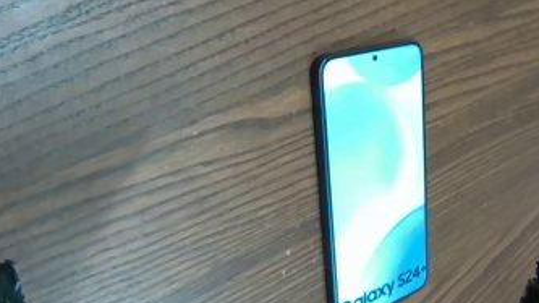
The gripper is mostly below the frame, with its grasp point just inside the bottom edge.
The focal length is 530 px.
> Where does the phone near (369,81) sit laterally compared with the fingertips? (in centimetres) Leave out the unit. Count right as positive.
4.7
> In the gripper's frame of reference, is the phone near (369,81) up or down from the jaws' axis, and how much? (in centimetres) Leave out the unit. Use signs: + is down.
3.9
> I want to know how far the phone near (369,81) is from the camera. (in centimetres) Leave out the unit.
28.3
